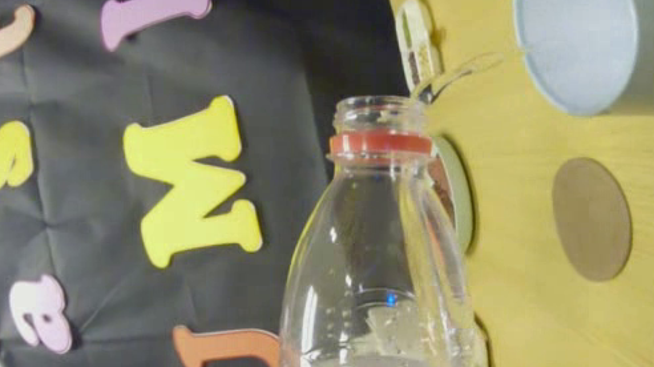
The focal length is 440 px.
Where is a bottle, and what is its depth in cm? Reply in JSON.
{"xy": [375, 330], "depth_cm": 10.8}
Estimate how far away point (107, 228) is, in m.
0.888
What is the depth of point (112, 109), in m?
0.830
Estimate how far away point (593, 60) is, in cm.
12.2
